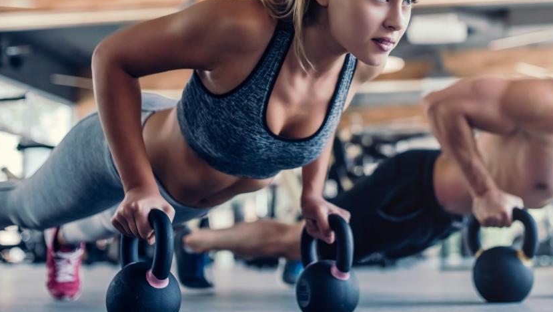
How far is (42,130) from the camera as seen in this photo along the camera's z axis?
9.23 m

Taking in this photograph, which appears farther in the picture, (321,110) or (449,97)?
(449,97)

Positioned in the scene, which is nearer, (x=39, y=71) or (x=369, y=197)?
(x=369, y=197)

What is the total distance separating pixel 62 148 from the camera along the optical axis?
5.27 ft

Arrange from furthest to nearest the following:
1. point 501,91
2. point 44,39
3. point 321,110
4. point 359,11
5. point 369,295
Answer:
point 44,39
point 369,295
point 501,91
point 321,110
point 359,11

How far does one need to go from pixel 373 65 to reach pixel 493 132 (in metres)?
0.89

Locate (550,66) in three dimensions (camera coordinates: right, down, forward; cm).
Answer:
(351, -114, 867)

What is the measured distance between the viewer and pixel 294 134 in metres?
1.39

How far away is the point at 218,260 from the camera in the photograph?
1004 centimetres

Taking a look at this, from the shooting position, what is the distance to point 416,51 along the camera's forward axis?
8.43m

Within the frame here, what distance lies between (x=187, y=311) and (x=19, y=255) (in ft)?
30.3

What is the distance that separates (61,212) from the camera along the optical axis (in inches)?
63.6

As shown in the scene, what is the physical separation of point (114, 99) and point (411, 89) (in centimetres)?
851

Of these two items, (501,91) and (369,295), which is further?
(369,295)

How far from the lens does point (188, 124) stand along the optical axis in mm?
1419

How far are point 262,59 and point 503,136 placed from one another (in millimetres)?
1076

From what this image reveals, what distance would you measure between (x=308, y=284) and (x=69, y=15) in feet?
17.6

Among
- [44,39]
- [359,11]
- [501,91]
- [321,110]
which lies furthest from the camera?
[44,39]

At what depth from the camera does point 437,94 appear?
6.79 ft

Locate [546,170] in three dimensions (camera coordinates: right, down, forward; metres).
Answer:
(0.79, 0.04, 1.98)

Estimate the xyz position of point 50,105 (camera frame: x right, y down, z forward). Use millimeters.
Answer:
(-3022, -674, 9442)

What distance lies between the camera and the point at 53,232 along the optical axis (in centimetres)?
221

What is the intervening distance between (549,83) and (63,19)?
16.8 ft
